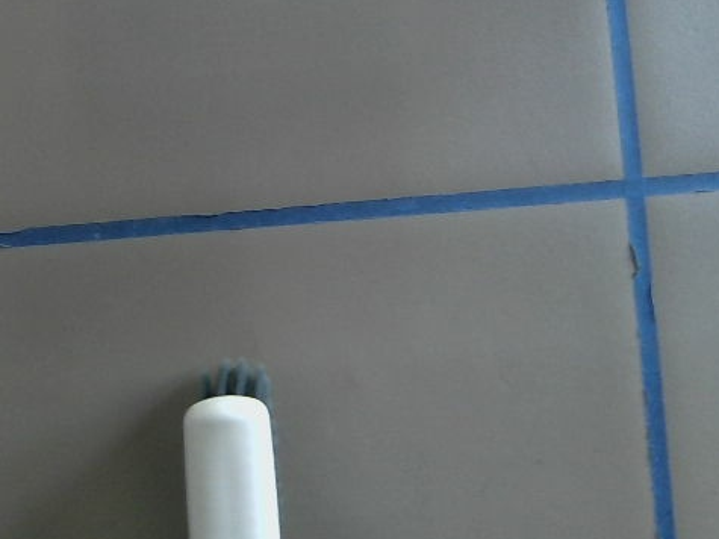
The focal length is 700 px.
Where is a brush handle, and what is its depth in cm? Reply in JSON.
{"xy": [229, 459], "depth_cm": 31.0}
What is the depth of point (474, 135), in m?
0.375
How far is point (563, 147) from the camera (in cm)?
37.4
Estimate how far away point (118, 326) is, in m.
0.374
